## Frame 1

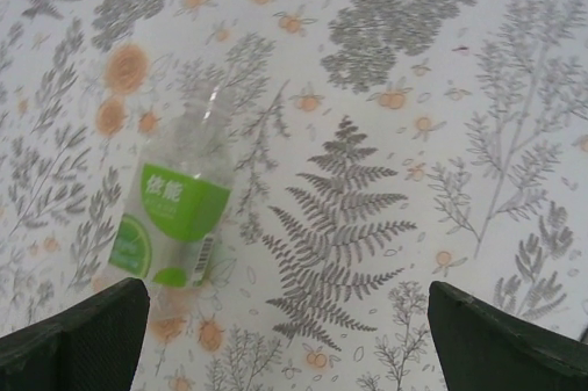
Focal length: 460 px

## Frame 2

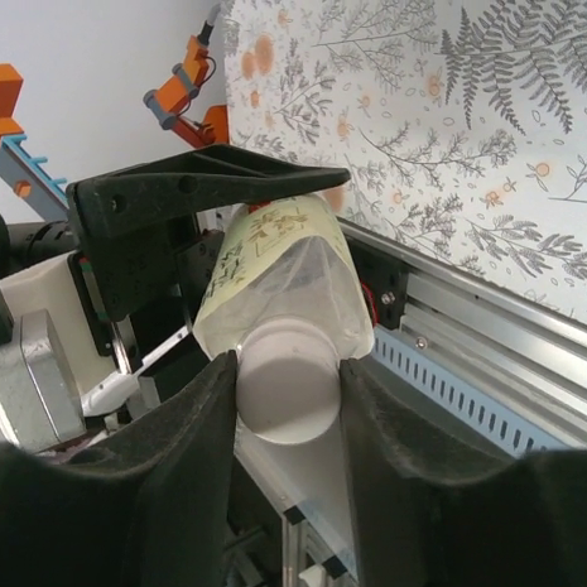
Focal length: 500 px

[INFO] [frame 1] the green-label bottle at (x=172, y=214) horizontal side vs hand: left
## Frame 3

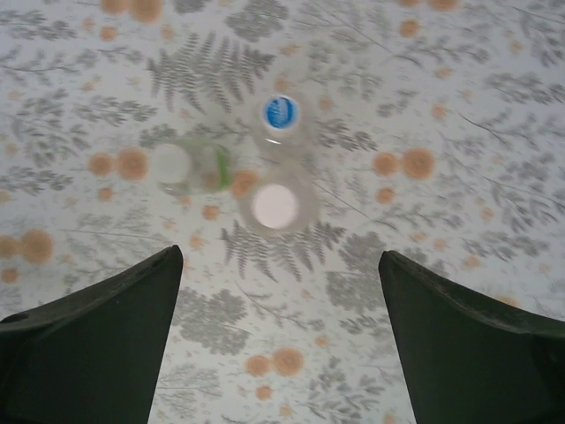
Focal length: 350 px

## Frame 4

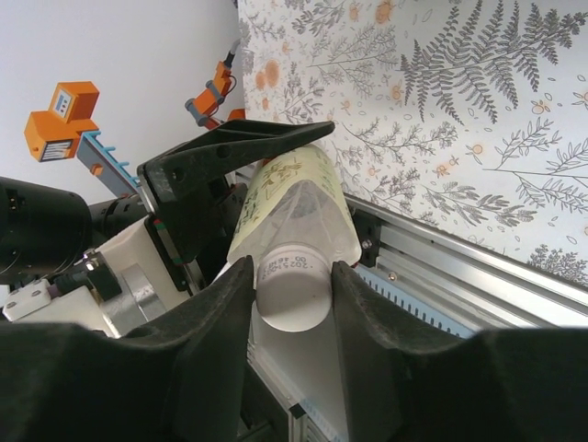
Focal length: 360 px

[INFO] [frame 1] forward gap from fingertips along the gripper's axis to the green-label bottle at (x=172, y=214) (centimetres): 11.2
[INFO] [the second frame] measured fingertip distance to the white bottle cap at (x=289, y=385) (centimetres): 1.6
